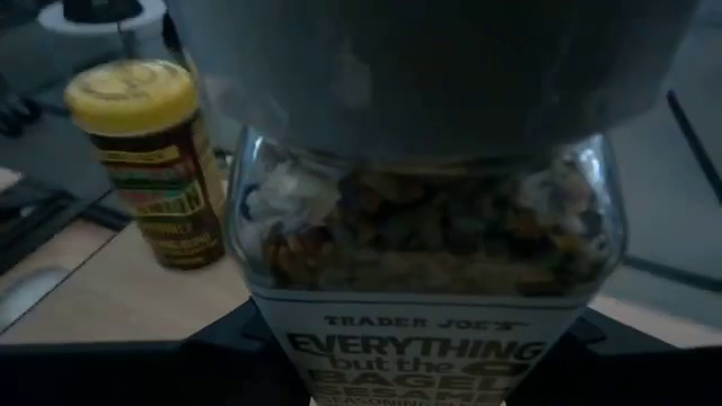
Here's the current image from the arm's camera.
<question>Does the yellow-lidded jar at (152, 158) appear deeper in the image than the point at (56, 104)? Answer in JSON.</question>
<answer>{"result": false}</answer>
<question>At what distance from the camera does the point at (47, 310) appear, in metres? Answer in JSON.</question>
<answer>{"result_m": 0.190}</answer>
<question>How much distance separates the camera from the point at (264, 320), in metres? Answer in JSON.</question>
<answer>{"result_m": 0.065}</answer>
